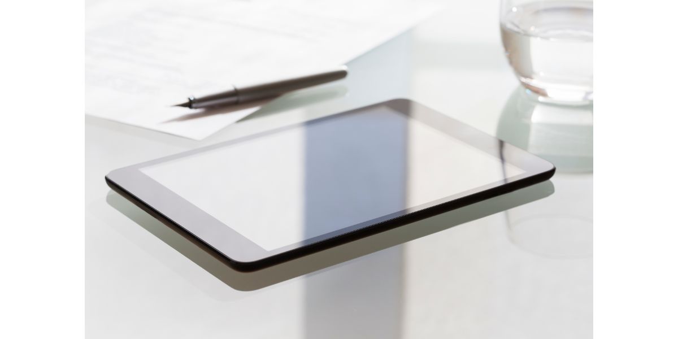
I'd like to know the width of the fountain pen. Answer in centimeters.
1.0 cm.
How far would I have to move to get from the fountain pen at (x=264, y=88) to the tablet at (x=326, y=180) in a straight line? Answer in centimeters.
16.1 cm.
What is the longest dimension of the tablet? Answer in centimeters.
22.5 cm.
